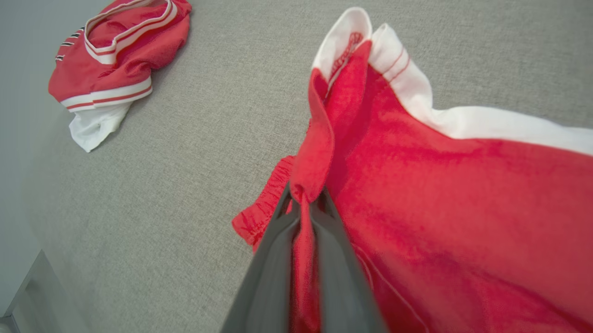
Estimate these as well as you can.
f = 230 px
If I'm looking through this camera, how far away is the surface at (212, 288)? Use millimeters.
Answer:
153mm, roughly.
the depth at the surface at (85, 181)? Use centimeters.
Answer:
The depth is 25.7cm.
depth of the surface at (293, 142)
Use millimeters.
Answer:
The depth is 167mm.
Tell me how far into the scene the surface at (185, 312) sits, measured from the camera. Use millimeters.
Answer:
That's 156mm.
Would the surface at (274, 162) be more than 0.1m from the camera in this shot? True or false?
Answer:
true
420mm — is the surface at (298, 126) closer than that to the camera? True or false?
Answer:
true
